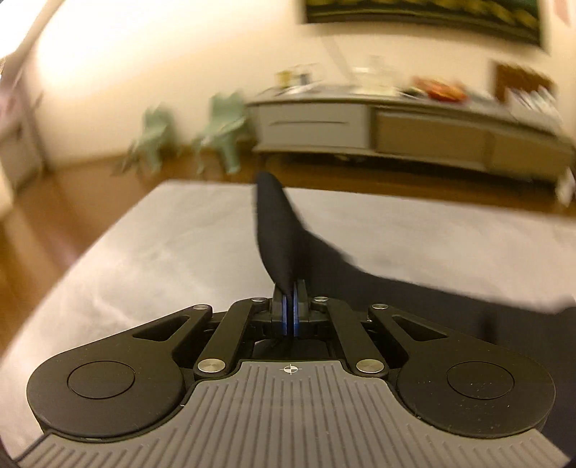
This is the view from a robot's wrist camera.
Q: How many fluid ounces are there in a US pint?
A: 16 fluid ounces
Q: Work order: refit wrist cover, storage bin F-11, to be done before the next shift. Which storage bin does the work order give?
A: The work order gives storage bin F-11.
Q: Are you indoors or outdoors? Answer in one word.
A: Indoors
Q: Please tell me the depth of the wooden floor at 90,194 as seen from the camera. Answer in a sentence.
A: From where the picture was taken, the wooden floor at 90,194 is about 190.1 centimeters away.
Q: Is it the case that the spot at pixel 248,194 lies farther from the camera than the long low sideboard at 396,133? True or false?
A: False.
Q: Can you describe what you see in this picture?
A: A black gripper is in front of a pale surface with dark fabric-like material on it, in a room with a wooden floor, two pale green chairs and a long low cabinet in the blurry background.
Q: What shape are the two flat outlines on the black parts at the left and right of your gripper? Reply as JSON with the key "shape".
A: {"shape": "oval"}
